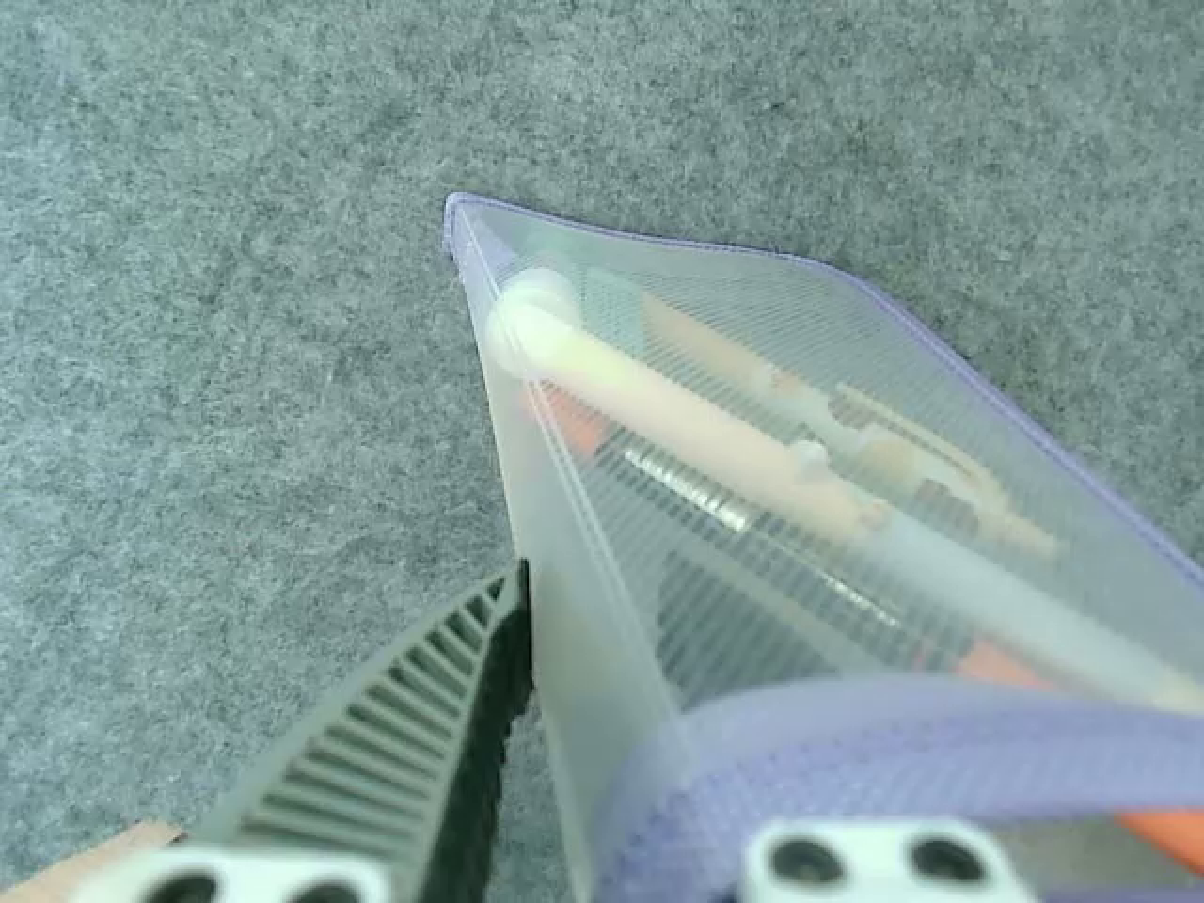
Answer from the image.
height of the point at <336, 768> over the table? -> 17 cm
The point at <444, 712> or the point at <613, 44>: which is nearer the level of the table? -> the point at <613, 44>
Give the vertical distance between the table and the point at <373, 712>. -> 17 cm
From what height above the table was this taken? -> 26 cm
